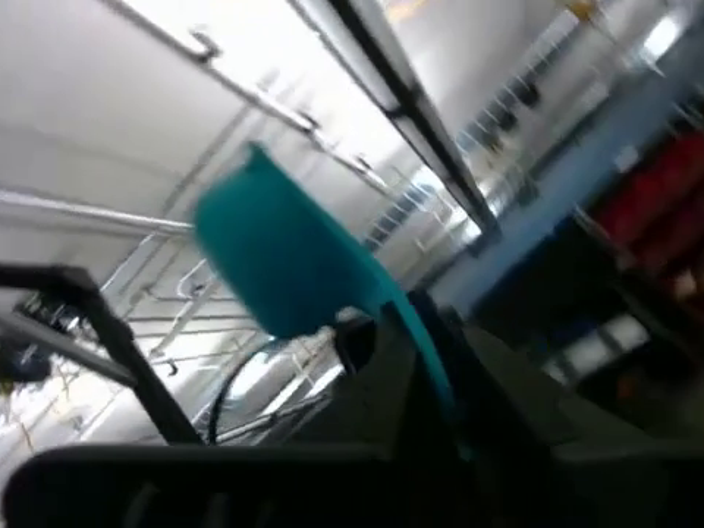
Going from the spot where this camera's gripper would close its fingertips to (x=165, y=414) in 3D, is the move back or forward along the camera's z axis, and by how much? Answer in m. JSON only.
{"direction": "forward", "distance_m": 0.619}

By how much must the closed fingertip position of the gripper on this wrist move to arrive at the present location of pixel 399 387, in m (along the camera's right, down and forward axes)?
(-0.011, 0.000, -0.034)

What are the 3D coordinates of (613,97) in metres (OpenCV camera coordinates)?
(2.636, -1.679, 4.569)

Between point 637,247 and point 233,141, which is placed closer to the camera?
point 233,141

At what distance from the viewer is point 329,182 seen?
12.442 feet

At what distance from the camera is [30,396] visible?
3036 mm

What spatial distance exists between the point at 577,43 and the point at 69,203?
4359 millimetres

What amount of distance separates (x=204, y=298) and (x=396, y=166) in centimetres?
198.0

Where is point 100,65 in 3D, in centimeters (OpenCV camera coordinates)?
(-105.0, -83.3, 205.9)

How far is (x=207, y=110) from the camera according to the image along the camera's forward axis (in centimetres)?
257.6

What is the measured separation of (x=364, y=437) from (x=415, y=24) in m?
3.336

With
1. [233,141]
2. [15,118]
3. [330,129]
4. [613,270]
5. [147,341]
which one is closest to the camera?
[15,118]

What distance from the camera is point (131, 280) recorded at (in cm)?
316.2

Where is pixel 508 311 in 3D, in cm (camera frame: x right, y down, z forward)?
(156.1, 47.5, 462.1)

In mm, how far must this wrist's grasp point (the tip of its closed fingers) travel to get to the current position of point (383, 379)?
33

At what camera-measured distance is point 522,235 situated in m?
4.758

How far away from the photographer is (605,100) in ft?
15.158

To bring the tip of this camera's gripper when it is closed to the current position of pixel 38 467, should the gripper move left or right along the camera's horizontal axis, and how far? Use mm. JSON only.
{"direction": "left", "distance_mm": 43}

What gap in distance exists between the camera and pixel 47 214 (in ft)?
7.940

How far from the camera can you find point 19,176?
2185mm

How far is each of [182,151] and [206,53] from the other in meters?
0.585

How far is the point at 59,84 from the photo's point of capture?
2.011 metres

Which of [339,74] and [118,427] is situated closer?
[339,74]

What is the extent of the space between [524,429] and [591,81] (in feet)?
17.974

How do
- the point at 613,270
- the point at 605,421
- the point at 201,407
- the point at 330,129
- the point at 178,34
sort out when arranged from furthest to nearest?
1. the point at 201,407
2. the point at 613,270
3. the point at 330,129
4. the point at 178,34
5. the point at 605,421

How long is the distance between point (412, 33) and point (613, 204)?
250.1 centimetres

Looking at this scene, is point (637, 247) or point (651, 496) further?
point (637, 247)
